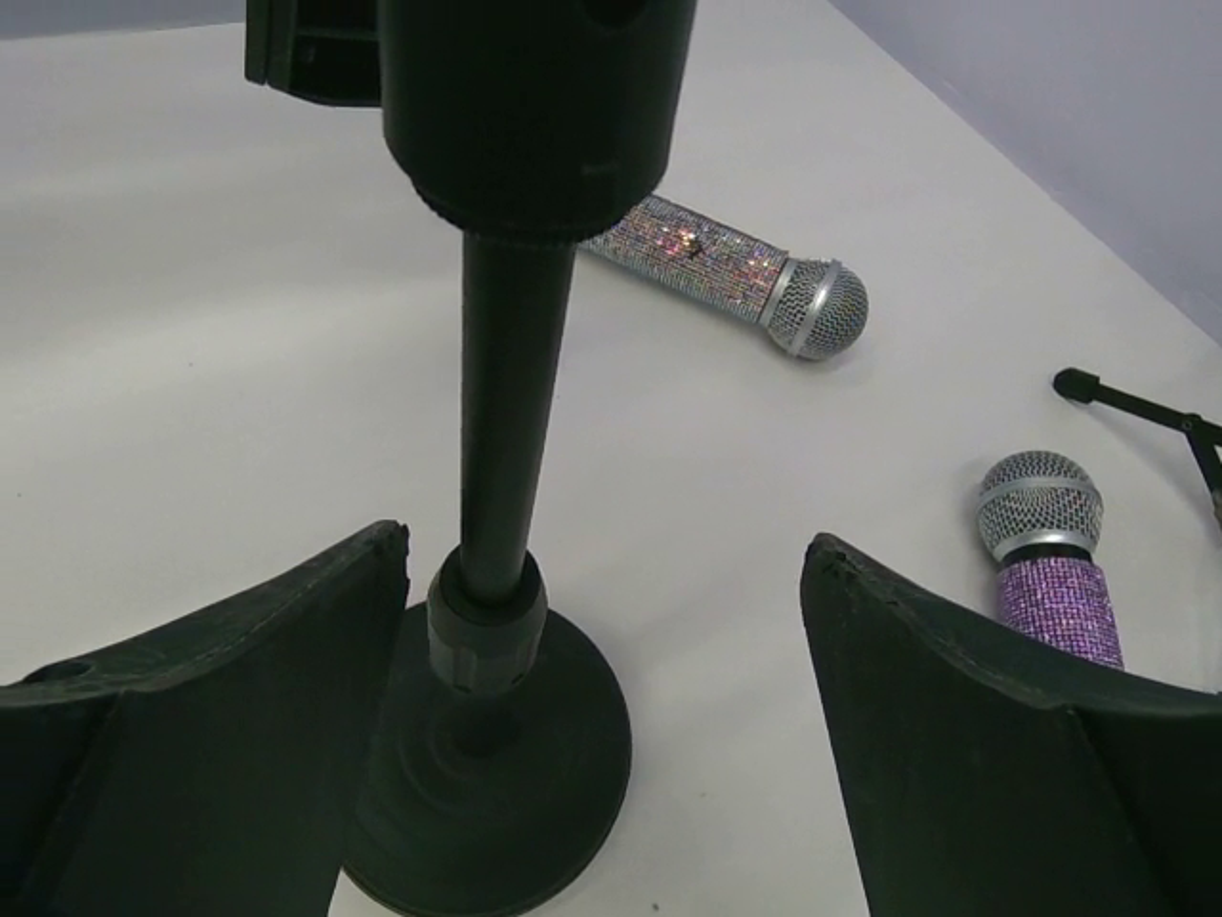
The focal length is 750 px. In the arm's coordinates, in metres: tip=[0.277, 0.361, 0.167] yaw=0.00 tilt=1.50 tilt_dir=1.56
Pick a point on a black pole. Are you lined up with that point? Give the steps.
Black pole: pixel (499, 371)
Going straight down, the gripper lands at: (536, 738)
Offset right in the image ≈ -0.022 m
Offset up in the image ≈ -0.012 m (as if seen from straight overhead; perspective puts the point's pixel above the landing spot)
Image right, in the arm's axes = (cos(yaw), sin(yaw)) = (cos(0.00), sin(0.00)) = (1.000, 0.000)
Image up, in the arm's axes = (-sin(yaw), cos(yaw)) = (0.000, 1.000)
Move = offset right · image right + offset up · image up = -0.022 · (1.000, 0.000) + (-0.012) · (0.000, 1.000) = (-0.022, -0.012) m
Goal = tip + move = (0.277, 0.361) + (-0.022, -0.012) = (0.255, 0.349) m
Length of the move = √((-0.022)² + (-0.012)²) = 0.025 m
Lined up (within 0.02 m)? 0.025 ≥ 0.02, so no
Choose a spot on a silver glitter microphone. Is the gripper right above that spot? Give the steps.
Silver glitter microphone: pixel (812, 306)
Going straight down, the gripper lands at: (536, 738)
Offset right in the image ≈ 0.116 m
Offset up in the image ≈ 0.196 m
Image right, in the arm's axes = (cos(yaw), sin(yaw)) = (cos(0.00), sin(0.00)) = (1.000, 0.000)
Image up, in the arm's axes = (-sin(yaw), cos(yaw)) = (0.000, 1.000)
Move = offset right · image right + offset up · image up = 0.116 · (1.000, 0.000) + 0.196 · (0.000, 1.000) = (0.116, 0.196) m
Goal = tip + move = (0.277, 0.361) + (0.116, 0.196) = (0.393, 0.557) m
Length of the move = √(0.116² + 0.196²) = 0.228 m
Lined up (within 0.02 m)? 0.228 ≥ 0.02, so no
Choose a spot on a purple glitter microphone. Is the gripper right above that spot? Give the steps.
Purple glitter microphone: pixel (1041, 505)
Going straight down, the gripper lands at: (536, 738)
Offset right in the image ≈ 0.205 m
Offset up in the image ≈ 0.096 m
Image right, in the arm's axes = (cos(yaw), sin(yaw)) = (cos(0.00), sin(0.00)) = (1.000, 0.000)
Image up, in the arm's axes = (-sin(yaw), cos(yaw)) = (0.000, 1.000)
Move = offset right · image right + offset up · image up = 0.205 · (1.000, 0.000) + 0.096 · (0.000, 1.000) = (0.205, 0.096) m
Goal = tip + move = (0.277, 0.361) + (0.205, 0.096) = (0.482, 0.457) m
Length of the move = √(0.205² + 0.096²) = 0.226 m
Lined up (within 0.02 m)? 0.226 ≥ 0.02, so no
